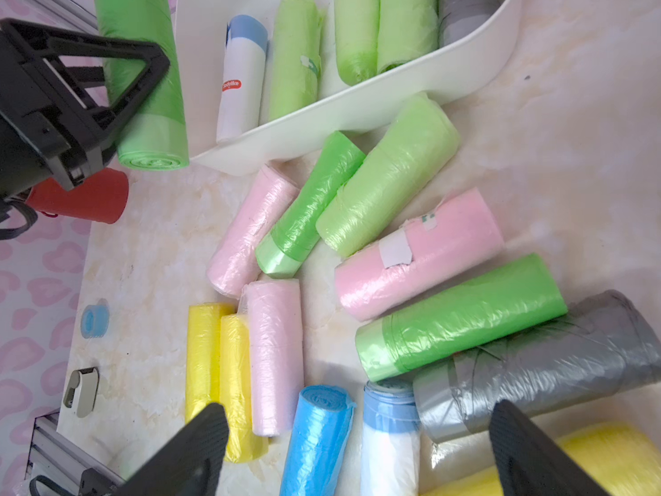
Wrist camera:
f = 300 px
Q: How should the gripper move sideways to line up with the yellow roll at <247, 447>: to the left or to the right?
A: left
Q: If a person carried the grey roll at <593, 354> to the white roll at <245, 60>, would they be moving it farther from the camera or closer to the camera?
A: farther
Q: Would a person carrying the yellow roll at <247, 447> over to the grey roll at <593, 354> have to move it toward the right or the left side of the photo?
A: right
